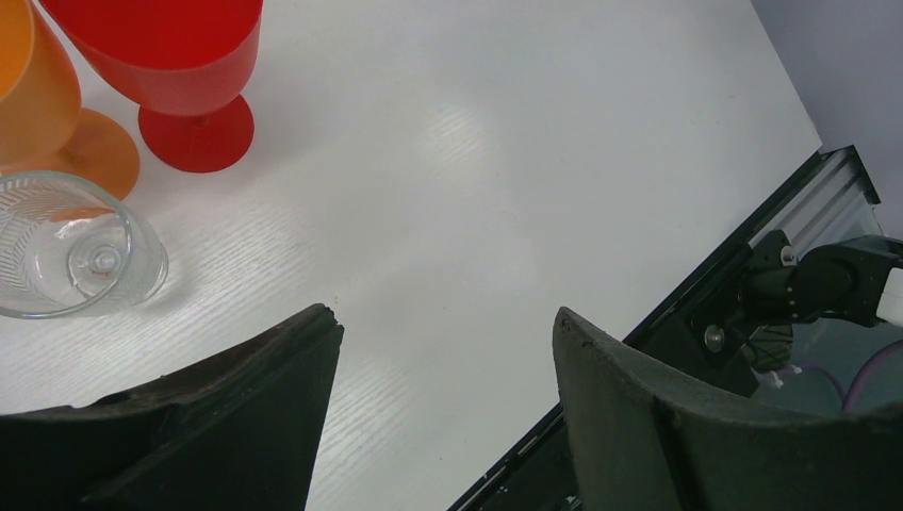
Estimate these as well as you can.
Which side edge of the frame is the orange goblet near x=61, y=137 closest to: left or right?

left

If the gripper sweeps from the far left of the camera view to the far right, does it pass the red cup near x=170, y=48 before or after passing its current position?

before

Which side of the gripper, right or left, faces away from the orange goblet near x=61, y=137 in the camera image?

right

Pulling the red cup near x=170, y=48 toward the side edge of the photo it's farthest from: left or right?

right

